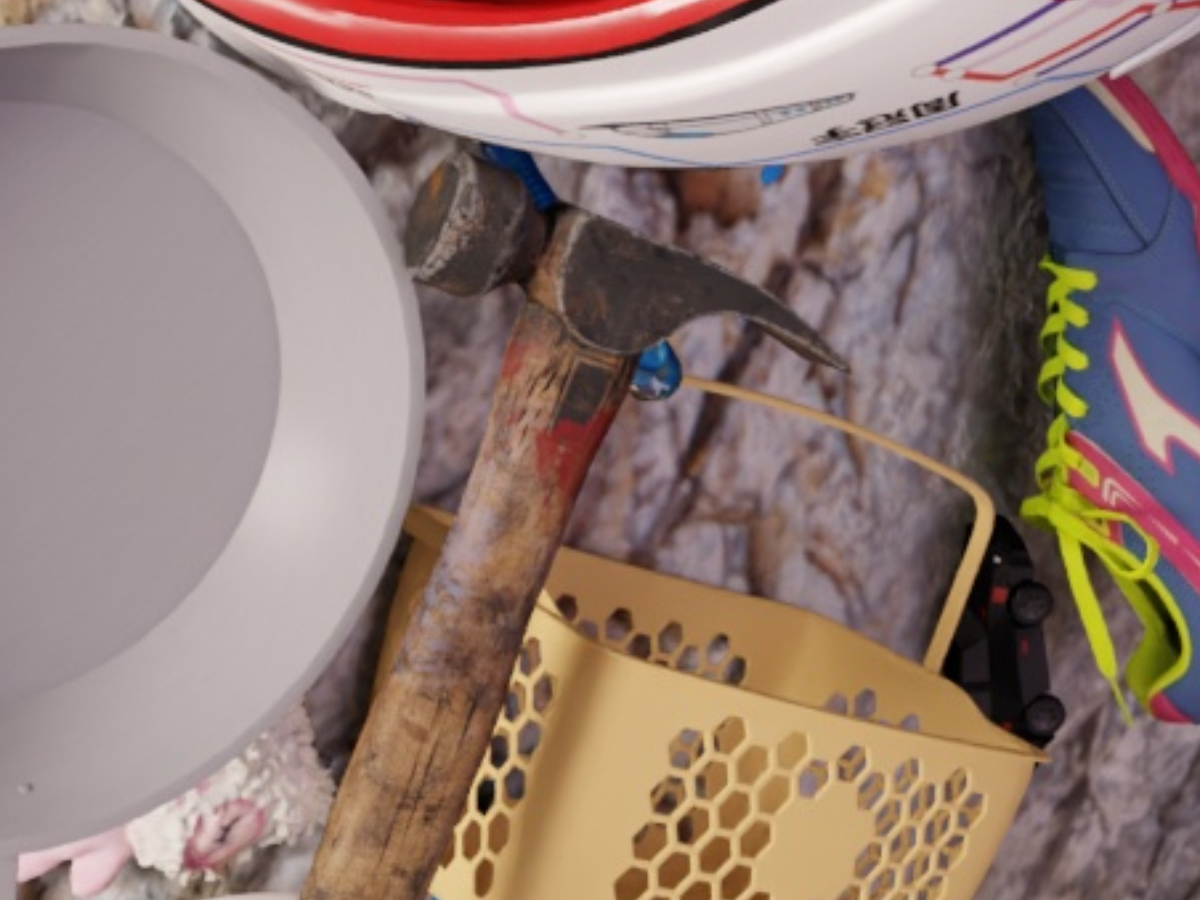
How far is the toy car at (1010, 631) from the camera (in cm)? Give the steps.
Endpoints: (1000, 516), (1042, 748)
Physical size ≈ 8.3 cm
Size in pixels = sqrt((1042 - 1000)^2 + (748 - 516)^2) = 236 px
Focal length ≈ 2440 px
Distance from the camera = focal length * physical size / size in pixels = 2440 * 8.3 / 236 = 85.8 cm
